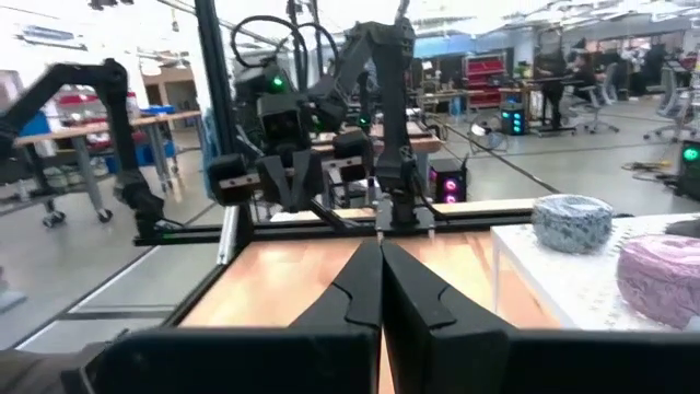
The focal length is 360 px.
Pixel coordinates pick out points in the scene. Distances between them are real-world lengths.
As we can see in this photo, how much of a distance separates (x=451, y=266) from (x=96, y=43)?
5096 mm

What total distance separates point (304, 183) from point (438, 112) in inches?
213.35

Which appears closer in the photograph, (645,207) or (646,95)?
(645,207)

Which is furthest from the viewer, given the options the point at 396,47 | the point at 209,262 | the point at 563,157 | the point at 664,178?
the point at 563,157

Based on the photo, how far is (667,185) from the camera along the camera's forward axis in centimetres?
323.7

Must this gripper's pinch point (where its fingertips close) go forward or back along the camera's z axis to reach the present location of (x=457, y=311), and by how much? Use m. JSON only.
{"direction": "back", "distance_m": 0.046}

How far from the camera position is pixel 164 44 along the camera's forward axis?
179.63 inches

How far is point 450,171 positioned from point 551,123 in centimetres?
378.5

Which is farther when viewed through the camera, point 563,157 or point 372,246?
point 563,157

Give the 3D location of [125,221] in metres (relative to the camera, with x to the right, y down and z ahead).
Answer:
(-2.313, 0.274, 3.660)

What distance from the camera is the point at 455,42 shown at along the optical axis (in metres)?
5.202

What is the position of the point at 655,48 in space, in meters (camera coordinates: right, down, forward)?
(4.328, -2.060, 4.968)

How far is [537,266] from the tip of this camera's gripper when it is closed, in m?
0.241

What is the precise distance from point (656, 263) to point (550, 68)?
607.6cm

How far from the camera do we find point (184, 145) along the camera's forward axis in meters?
5.575

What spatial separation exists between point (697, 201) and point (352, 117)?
3.618m

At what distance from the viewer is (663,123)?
4.823m

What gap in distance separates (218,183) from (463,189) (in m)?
2.539

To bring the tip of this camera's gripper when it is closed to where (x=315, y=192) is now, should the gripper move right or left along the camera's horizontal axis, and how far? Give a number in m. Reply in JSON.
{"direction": "left", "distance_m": 0.048}

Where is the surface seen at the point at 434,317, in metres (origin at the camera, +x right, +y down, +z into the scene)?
(0.015, 0.021, 0.061)

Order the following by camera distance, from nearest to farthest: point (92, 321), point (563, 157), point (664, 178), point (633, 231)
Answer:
point (633, 231), point (92, 321), point (664, 178), point (563, 157)

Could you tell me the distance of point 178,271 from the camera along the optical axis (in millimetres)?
2504

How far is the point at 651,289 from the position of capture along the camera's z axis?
211mm

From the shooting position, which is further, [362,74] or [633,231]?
[362,74]

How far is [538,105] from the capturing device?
5413 millimetres

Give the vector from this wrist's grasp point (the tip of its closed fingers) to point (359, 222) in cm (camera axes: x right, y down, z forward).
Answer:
(1.4, 4.4, 70.0)

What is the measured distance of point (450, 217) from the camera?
2.575 ft
